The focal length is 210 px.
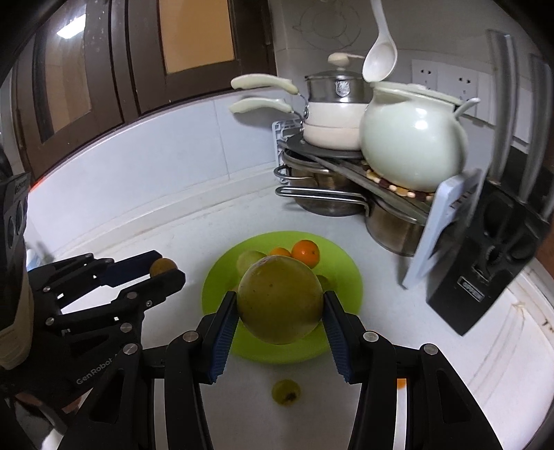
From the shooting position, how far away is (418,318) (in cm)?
23.2

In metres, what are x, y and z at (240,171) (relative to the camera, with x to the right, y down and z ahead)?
(-0.098, -0.164, 0.502)

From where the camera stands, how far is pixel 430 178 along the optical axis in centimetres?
19.2

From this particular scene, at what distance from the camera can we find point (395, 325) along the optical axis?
23.2cm

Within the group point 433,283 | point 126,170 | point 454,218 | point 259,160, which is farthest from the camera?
point 259,160

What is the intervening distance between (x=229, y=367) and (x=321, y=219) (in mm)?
314

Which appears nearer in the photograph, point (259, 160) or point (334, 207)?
point (334, 207)

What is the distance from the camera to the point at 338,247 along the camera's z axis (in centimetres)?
32.3

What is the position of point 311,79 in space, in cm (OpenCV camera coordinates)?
(5.8, -28.8, 30.8)

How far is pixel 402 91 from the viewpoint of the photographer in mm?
155

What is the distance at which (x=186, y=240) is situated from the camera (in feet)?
1.350

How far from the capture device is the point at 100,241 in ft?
1.316

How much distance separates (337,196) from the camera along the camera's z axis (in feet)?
1.180

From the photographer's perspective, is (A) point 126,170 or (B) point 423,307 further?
(A) point 126,170

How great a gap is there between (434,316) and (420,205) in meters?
0.158

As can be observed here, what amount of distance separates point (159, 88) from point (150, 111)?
6.1 centimetres

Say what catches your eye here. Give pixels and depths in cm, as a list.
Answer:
- large green fruit [279,299]: 9.5 cm

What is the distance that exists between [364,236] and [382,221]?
0.057 meters
